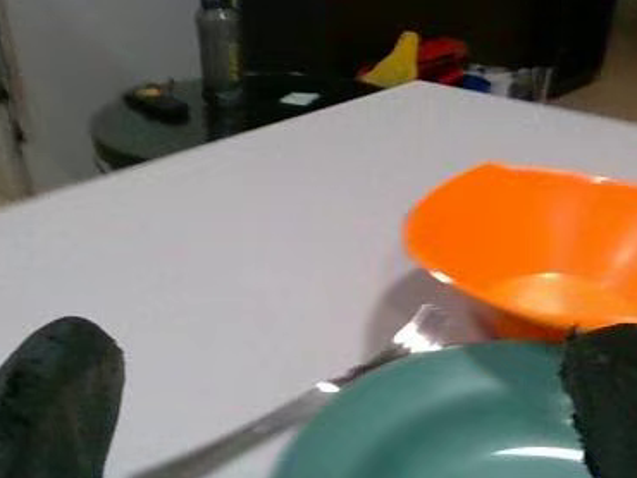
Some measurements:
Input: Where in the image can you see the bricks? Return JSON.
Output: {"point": null}
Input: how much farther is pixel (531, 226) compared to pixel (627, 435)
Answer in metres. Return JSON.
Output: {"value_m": 0.333}
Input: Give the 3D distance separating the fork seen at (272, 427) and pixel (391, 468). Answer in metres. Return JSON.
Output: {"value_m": 0.072}
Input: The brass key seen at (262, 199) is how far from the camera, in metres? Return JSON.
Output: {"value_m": null}
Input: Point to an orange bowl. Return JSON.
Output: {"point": [591, 251]}
